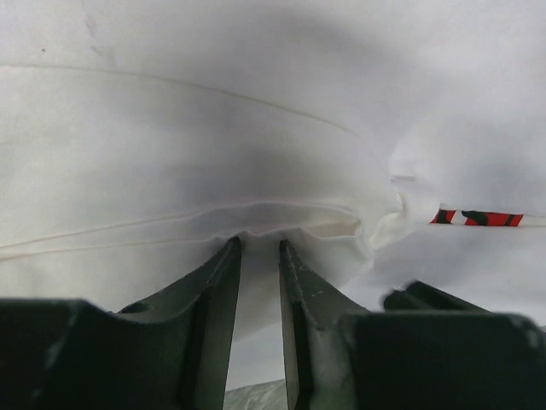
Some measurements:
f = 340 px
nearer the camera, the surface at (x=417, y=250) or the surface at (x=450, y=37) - the surface at (x=450, y=37)
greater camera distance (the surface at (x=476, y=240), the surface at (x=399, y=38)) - the surface at (x=476, y=240)
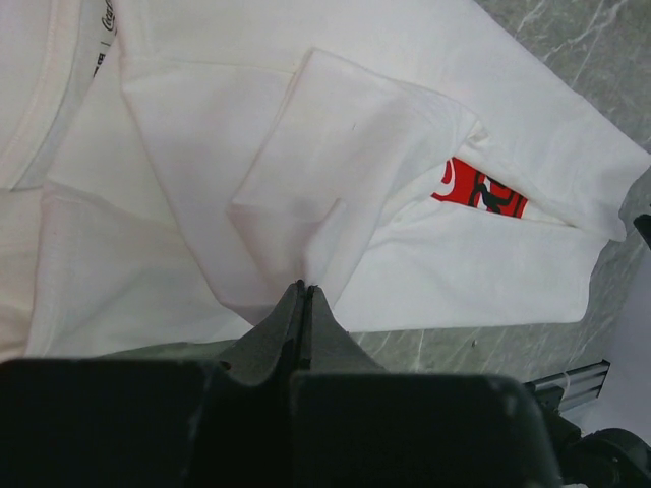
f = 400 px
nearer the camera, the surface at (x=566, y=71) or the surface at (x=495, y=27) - the surface at (x=495, y=27)
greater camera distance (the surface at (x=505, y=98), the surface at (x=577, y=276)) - the surface at (x=577, y=276)
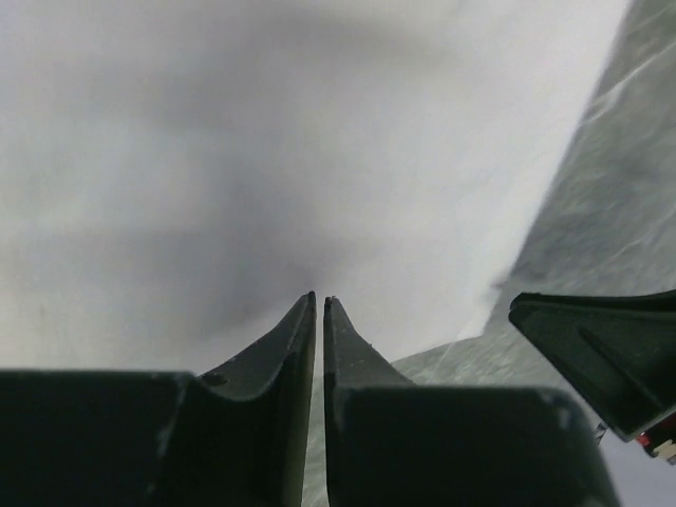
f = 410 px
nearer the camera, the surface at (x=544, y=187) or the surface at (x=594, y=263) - the surface at (x=544, y=187)
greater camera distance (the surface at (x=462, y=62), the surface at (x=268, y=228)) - the surface at (x=462, y=62)
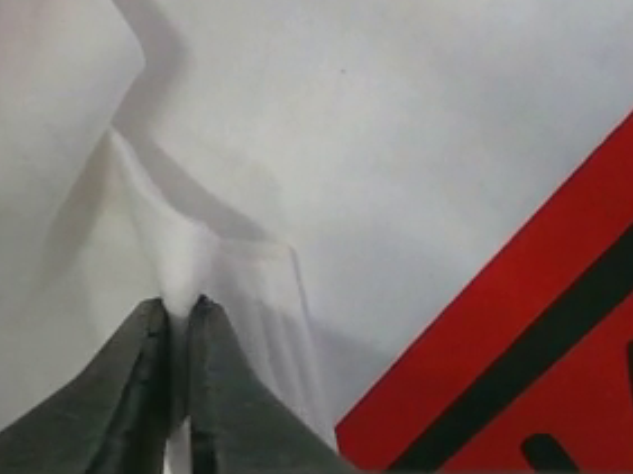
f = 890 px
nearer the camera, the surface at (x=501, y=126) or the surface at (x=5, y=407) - the surface at (x=501, y=126)
